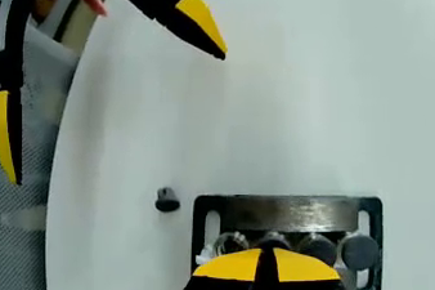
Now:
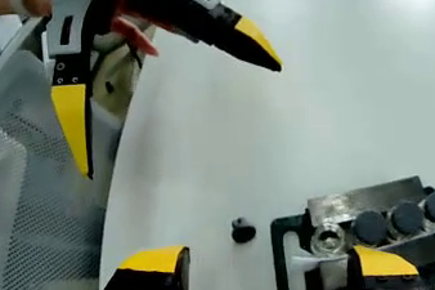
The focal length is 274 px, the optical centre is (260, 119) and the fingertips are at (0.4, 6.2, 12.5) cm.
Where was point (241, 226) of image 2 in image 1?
[165, 198]
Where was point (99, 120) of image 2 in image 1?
[53, 58]
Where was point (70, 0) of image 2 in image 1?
out of view
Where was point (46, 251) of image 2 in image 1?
[5, 185]
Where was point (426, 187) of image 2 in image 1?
[360, 213]
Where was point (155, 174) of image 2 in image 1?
[100, 126]
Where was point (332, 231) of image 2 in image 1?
[237, 243]
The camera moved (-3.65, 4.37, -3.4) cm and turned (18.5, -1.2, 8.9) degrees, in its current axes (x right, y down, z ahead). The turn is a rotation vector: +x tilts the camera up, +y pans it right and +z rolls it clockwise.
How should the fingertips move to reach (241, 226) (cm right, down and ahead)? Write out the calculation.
Same point in image 1: (165, 198)
Lens distortion: significant, but it mostly cancels in the depth
Without the rotation = (165, 198) rotated by (-18.5, 1.2, -8.9) degrees = (179, 324)
Parallax in y = 324 - 226 = 98 px
Pixels from centre = 324 - 119 = 205 px
Depth = (focal length * move down - pixels from centre * move ahead) / parallax = (274 * 4.37 - 205 * (-3.4)) / 98 = (1197.38 - (-697)) / 98 = 1894.38 / 98 = 19.3 cm
Right of the camera ≈ -1.4 cm
Down from the camera ≈ 8.0 cm
Offset = (right, down, depth) - fingertips = (-1.4, 8.0, 19.3) - (0.4, 6.2, 12.5) = (-1.8, 1.8, 6.8) cm
If I closed now, would that point be between the fingertips? no
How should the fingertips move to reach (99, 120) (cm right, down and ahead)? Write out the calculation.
Same point in image 1: (53, 58)
Lens distortion: too large to triangulate
Estimated depth ≈ 27.5 cm
Right of the camera ≈ -18.4 cm
Down from the camera ≈ 0.1 cm
Offset = (right, down, depth) - fingertips = (-18.4, 0.1, 27.5) - (0.4, 6.2, 12.5) = (-18.8, -6.1, 15.0) cm
If I closed now, would that point be between the fingertips? no
